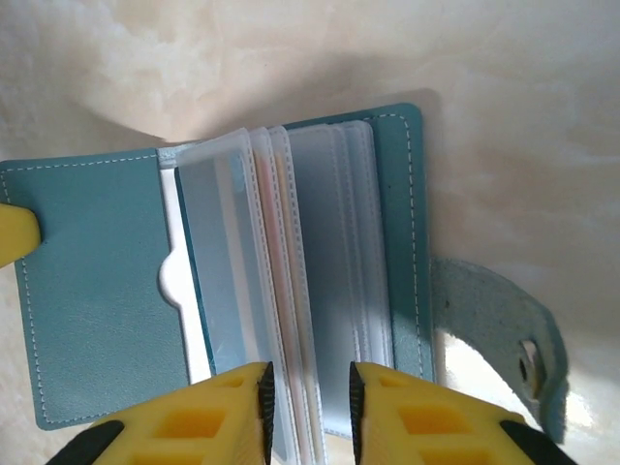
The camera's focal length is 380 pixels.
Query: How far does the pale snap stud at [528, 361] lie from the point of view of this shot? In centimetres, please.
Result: Approx. 10.2 centimetres.
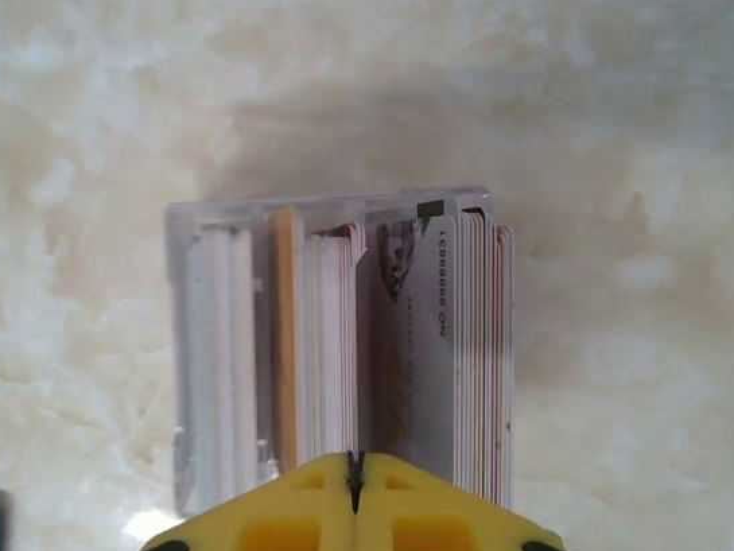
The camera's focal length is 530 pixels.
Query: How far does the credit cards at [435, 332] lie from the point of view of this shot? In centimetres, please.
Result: Approx. 12.5 centimetres.
